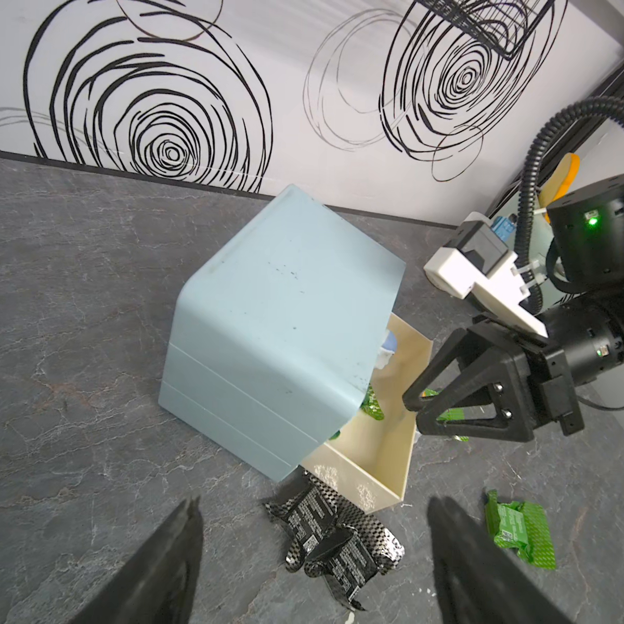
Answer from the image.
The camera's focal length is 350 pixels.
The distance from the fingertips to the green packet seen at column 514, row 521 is 41.9 cm.
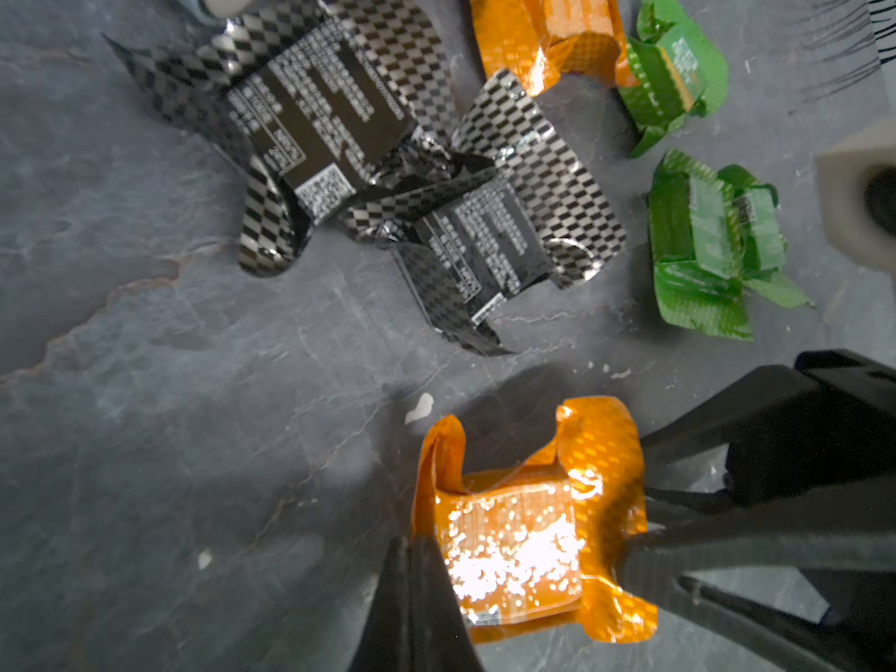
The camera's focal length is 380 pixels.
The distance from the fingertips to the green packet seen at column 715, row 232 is 18.7 cm.
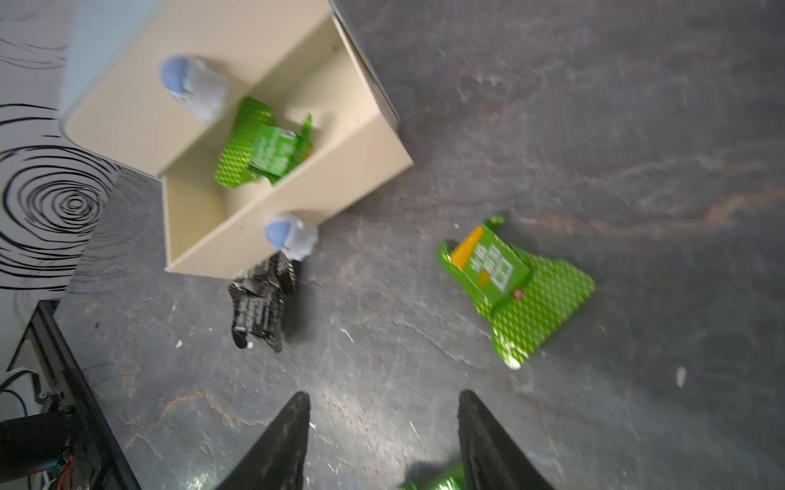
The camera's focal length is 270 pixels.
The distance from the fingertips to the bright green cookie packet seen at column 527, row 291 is 12.0 cm.
